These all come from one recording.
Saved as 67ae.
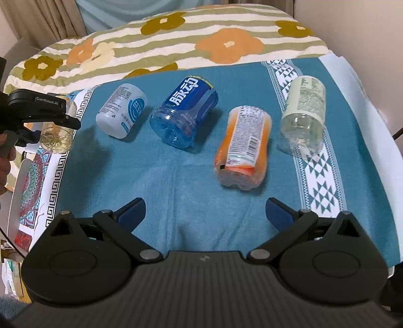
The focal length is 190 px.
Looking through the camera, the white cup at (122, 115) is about 252 mm away.
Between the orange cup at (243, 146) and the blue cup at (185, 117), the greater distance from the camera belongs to the blue cup.
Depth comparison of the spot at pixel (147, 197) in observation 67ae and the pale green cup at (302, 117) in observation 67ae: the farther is the spot at pixel (147, 197) in observation 67ae.
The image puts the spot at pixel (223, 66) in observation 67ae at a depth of 344 mm.
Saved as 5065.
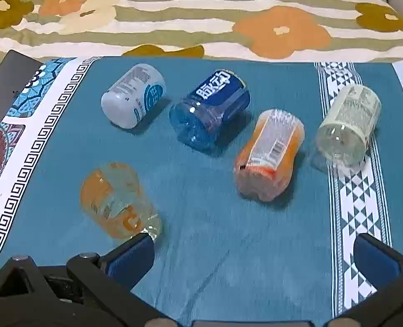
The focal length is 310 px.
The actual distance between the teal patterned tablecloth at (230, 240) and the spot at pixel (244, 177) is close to 66 mm.
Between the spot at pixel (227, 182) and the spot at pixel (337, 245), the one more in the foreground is the spot at pixel (337, 245).
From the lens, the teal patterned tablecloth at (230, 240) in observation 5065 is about 310 mm away.
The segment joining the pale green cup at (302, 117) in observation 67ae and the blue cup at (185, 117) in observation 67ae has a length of 140 mm.
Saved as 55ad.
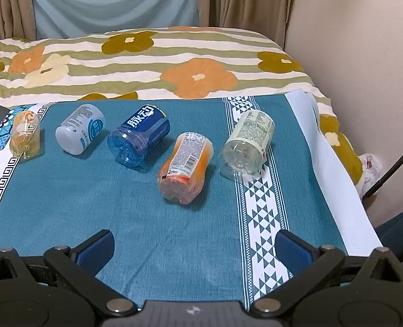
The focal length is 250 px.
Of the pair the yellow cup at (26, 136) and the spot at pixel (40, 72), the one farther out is the spot at pixel (40, 72).
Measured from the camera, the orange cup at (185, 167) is 307 mm away.
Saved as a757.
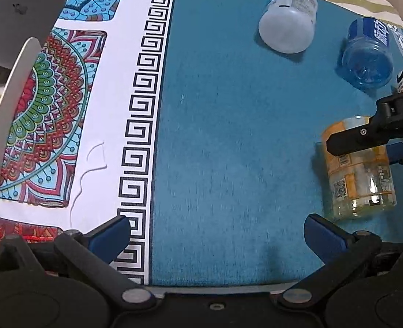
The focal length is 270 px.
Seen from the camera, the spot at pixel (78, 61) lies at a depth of 230 mm.
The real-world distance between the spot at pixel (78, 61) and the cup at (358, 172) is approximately 267 mm.
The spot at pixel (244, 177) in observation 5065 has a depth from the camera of 309 mm.
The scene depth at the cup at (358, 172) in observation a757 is 189 mm.
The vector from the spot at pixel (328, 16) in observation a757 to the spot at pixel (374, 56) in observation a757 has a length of 134 mm.
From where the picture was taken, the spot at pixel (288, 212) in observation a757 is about 219 mm away.
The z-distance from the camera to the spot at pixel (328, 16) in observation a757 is 330 mm.
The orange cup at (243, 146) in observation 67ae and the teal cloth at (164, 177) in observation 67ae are 117 mm apart.
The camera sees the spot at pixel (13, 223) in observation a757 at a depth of 168 mm.
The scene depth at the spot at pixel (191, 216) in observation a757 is 204 mm.
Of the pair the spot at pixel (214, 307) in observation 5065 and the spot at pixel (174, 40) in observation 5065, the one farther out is the spot at pixel (174, 40) in observation 5065.
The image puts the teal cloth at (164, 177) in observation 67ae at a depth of 248 mm.
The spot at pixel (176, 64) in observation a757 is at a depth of 248 mm.
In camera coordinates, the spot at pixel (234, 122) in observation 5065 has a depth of 399 mm.
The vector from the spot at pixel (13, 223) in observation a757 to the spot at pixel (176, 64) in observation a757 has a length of 200 mm.
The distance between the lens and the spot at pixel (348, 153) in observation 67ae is 222 mm.
